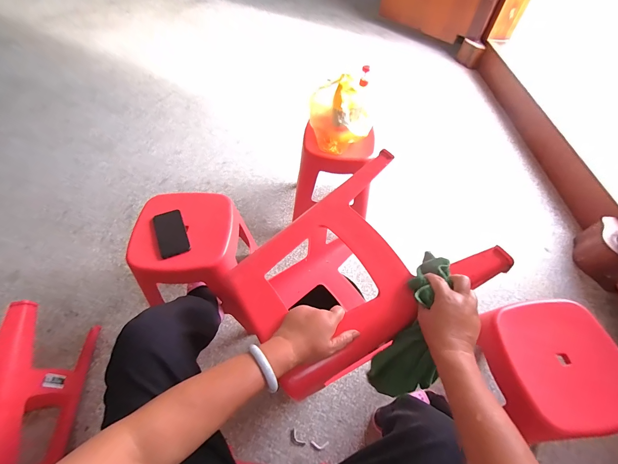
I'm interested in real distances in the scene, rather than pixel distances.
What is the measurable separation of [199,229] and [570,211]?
73.29 inches

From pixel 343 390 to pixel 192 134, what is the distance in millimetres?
1655

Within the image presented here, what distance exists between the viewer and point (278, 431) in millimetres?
933

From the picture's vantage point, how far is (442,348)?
16.31 inches

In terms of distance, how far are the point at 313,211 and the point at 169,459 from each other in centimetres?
45.1

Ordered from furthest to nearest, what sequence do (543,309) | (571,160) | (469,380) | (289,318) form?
(571,160), (543,309), (289,318), (469,380)

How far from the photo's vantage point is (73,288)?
1219mm

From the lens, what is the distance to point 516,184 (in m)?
1.709

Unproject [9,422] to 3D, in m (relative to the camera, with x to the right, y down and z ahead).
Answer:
(-0.779, 0.496, 0.734)

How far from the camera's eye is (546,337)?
70.7 cm

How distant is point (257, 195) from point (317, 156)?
0.576 m

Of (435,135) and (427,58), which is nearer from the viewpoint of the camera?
(435,135)

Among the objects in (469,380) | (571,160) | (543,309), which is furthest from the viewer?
(571,160)

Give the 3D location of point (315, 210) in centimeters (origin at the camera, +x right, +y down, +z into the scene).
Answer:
(1.3, -4.7, 61.4)

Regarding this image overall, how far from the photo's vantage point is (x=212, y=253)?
0.807 m

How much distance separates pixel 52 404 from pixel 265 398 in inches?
28.88

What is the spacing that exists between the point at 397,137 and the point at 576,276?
3.871ft

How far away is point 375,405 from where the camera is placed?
98.9 cm

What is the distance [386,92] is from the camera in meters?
2.059

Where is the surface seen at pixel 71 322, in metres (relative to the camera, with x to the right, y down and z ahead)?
(-0.947, 0.361, 1.124)

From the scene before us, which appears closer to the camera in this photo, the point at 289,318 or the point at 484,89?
the point at 289,318

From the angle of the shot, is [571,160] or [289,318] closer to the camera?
[289,318]

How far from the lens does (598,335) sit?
673mm
